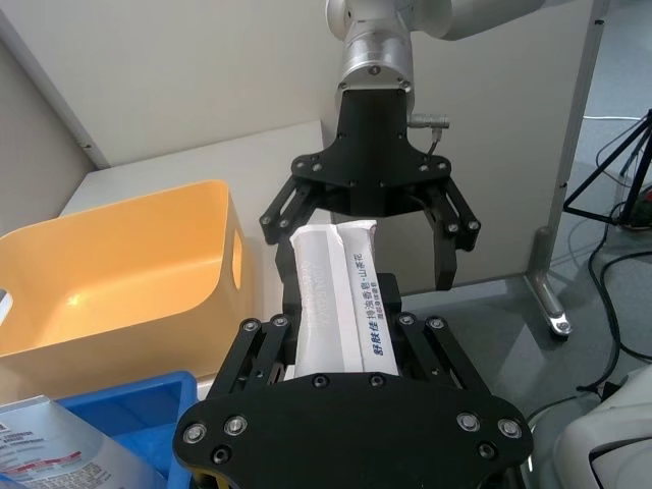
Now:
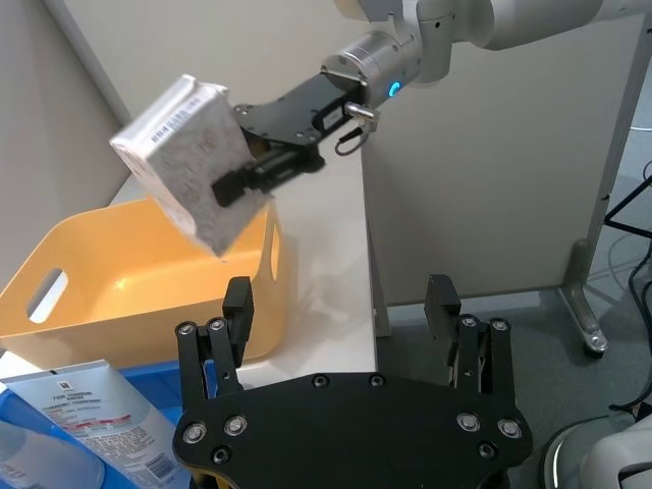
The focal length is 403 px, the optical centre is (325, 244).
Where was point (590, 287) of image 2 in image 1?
[553, 273]
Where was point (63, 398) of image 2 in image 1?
[0, 441]
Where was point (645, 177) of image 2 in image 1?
[598, 164]
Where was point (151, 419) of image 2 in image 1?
[106, 451]
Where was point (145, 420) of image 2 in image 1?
[98, 454]
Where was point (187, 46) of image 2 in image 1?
[135, 45]
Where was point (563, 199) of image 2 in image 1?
[524, 188]
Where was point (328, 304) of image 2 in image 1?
hidden
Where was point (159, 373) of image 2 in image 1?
[116, 397]
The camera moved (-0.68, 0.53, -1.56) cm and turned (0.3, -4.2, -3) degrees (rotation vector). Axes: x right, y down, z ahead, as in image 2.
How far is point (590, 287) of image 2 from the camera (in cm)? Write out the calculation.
Same point in image 1: (553, 273)
Lens distortion: small
Corrected for the turn = (553, 273) rotated by (-0.3, 4.2, 3) degrees = (592, 290)
Disparity in y = 290 - 287 = 3 px, too small to triangulate
Depth ~ 120.9 cm
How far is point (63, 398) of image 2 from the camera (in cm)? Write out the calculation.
Same point in image 1: (0, 441)
Lens distortion: small
Corrected for the turn = (0, 441) rotated by (-0.3, 4.2, 3) degrees = (36, 417)
Disparity in x = 36 - 63 = -27 px
Pixels from centre = 36 - 325 = -289 px
Depth = (focal length * move right - pixels from centre * move ahead) / disparity = (403 * (-0.68) - (-289) * (-1.56)) / (-27) = (-274.04 - 450.84) / (-27) = -724.88 / (-27) = 26.8 cm
